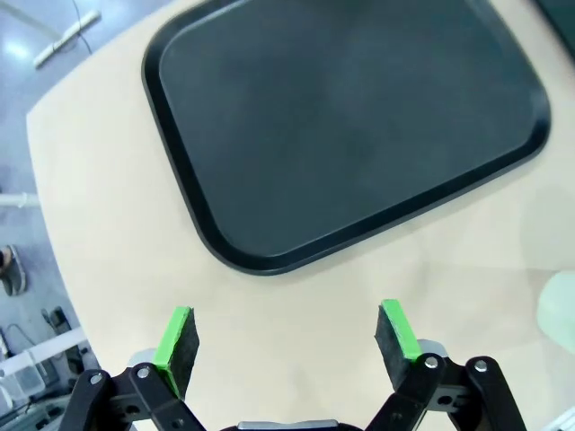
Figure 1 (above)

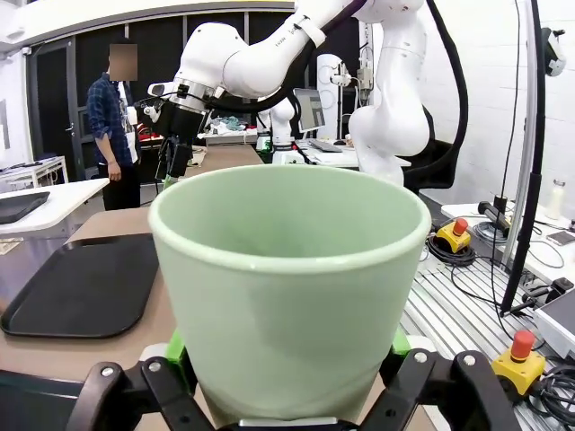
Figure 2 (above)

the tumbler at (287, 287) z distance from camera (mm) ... 63
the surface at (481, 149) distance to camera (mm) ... 2467
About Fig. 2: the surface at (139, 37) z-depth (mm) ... 3929
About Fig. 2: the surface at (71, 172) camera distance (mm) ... 4528
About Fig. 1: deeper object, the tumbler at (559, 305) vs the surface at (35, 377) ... surface at (35, 377)
